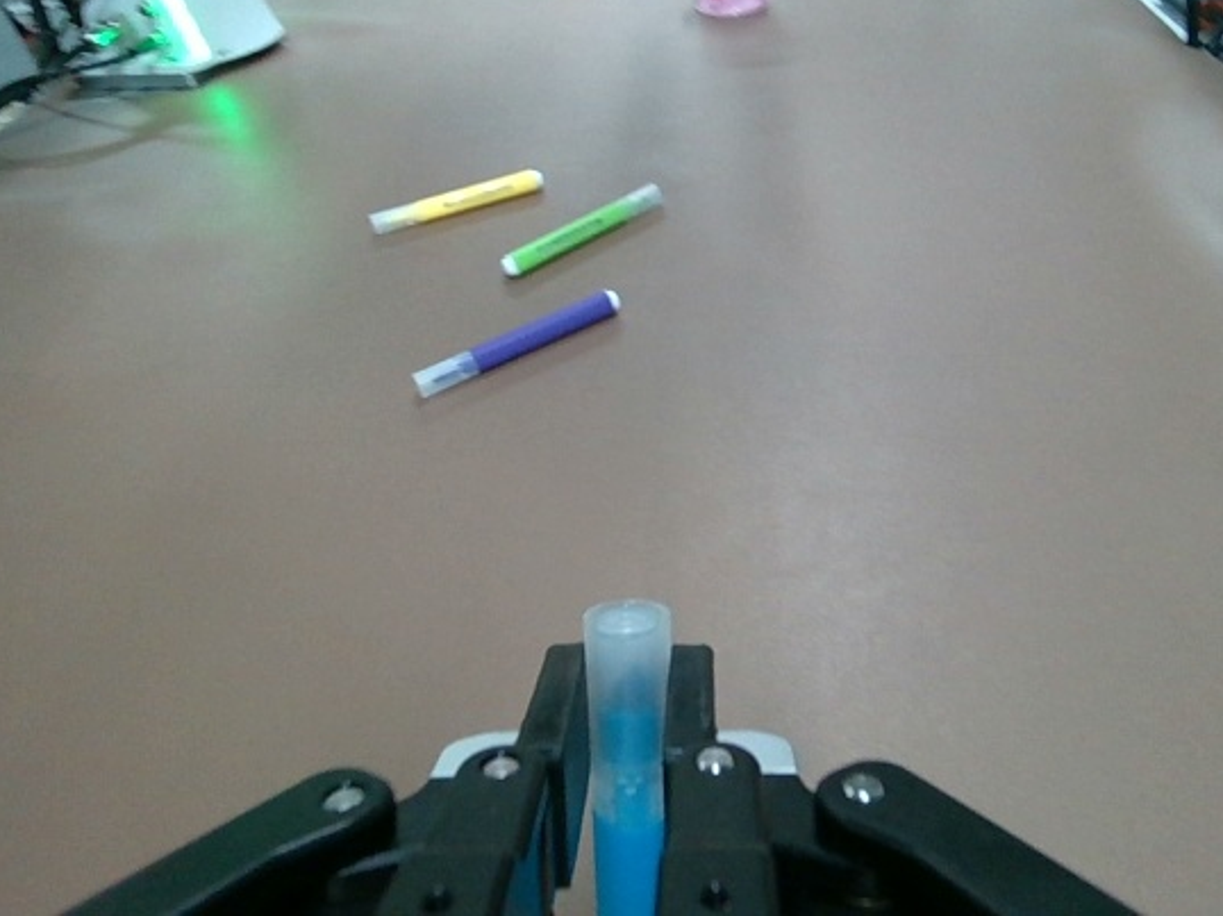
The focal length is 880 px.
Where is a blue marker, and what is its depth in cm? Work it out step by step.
Location: (603, 303)
Opposite edges: (416, 387), (618, 298)
Size in the image = √((618 − 416)² + (387 − 298)²) = 221 px
Physical size ≈ 13.1 cm
Distance = focal length × physical size / size in the image = 880 × 13.1 / 221 = 52.2 cm
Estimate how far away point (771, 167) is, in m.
0.675
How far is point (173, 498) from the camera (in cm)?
46.3
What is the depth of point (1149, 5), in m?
0.849
